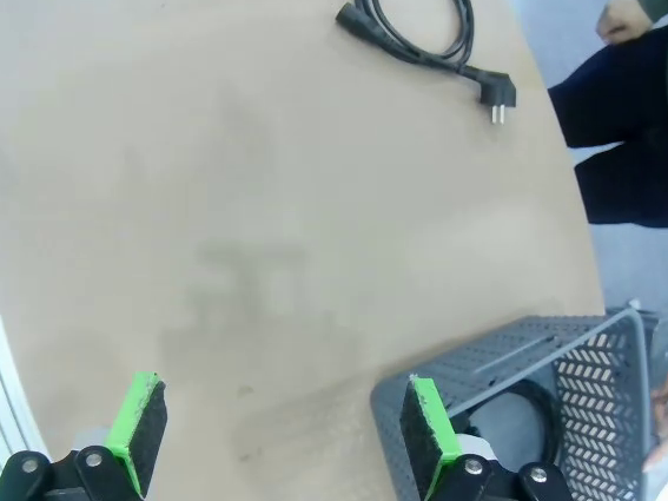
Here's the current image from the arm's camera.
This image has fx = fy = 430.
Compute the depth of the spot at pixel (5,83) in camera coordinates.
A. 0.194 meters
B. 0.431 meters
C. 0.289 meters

C. 0.289 meters

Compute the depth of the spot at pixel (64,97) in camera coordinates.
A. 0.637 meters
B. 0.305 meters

B. 0.305 meters

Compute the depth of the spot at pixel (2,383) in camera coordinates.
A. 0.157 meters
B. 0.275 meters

B. 0.275 meters

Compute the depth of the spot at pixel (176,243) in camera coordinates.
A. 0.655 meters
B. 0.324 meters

B. 0.324 meters

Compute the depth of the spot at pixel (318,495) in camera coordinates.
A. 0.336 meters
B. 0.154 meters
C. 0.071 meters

A. 0.336 meters

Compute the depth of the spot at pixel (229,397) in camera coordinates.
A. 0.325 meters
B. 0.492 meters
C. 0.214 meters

A. 0.325 meters

